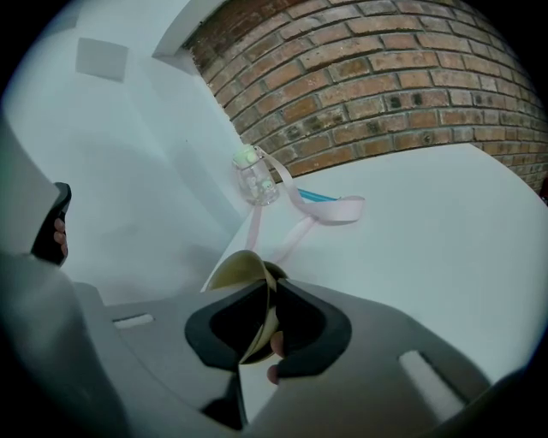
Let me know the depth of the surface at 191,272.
about 40.4 centimeters
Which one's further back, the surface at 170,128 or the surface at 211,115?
the surface at 211,115
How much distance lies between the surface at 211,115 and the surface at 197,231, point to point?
about 41.2 centimeters
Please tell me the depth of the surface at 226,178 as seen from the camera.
about 39.0 centimeters
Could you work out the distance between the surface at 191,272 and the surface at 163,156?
about 42.3 centimeters
